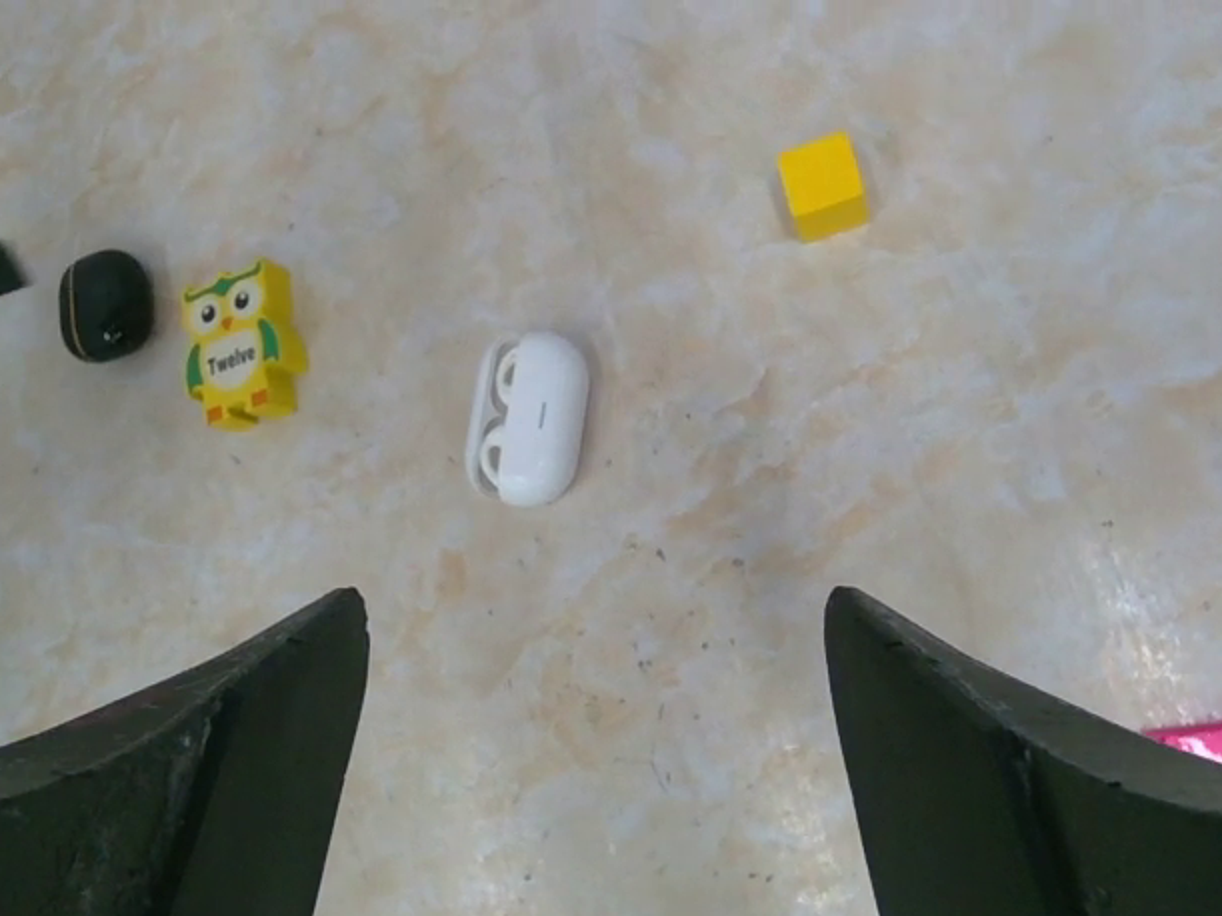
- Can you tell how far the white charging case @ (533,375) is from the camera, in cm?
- about 32.5 cm
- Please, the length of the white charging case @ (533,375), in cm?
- about 6.6 cm
